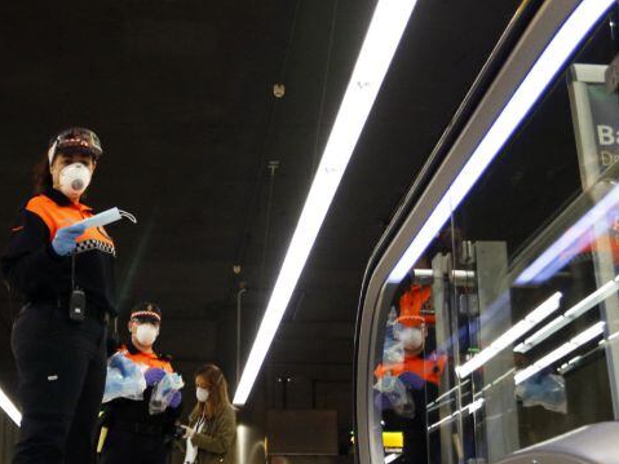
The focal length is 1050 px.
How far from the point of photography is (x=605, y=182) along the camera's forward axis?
10.3 feet

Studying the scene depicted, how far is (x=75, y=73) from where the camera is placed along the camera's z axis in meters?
10.6

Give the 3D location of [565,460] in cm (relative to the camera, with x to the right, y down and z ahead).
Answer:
(51, 46, 213)

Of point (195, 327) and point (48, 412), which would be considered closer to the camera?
point (48, 412)

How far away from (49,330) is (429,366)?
5.64 feet

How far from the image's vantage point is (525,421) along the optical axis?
12.6 feet

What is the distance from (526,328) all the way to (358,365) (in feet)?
6.06

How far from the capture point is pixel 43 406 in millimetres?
4104

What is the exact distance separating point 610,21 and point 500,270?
1.69 meters

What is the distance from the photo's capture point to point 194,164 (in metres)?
12.9

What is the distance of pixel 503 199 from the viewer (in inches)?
166

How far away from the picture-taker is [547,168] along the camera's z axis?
397 centimetres

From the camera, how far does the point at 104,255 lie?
177 inches

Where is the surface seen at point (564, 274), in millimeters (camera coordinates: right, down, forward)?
(903, 157, 3872)

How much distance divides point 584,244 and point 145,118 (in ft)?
28.1

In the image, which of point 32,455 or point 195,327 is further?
point 195,327

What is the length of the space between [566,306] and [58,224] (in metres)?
2.06

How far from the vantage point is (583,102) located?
10.5ft

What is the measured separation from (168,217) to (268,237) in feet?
5.16

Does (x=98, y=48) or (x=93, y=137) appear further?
(x=98, y=48)

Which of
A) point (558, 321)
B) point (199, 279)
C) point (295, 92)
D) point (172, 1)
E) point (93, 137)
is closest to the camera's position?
point (558, 321)

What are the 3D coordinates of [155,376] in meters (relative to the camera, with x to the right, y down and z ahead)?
(-0.86, 0.81, 5.79)

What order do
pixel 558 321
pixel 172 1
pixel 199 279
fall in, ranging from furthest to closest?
pixel 199 279
pixel 172 1
pixel 558 321
